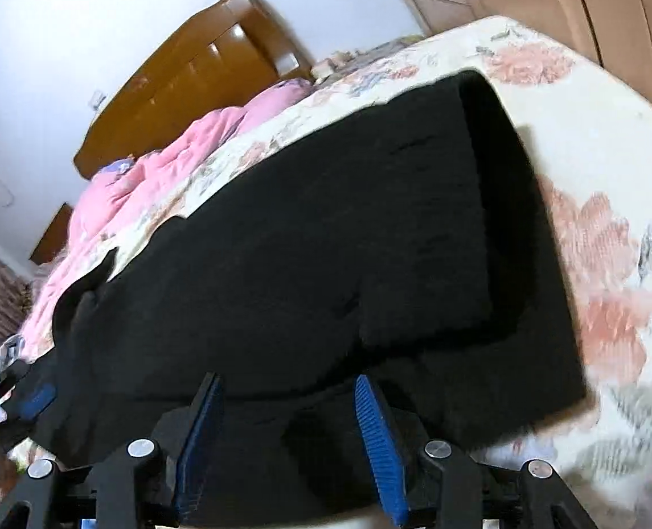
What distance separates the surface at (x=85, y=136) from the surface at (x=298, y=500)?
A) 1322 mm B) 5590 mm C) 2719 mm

C)

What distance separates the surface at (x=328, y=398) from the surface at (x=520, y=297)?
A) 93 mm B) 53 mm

A)

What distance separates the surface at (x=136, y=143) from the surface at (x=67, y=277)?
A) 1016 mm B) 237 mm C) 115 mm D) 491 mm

A)

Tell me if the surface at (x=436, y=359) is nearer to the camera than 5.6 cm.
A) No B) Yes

A)

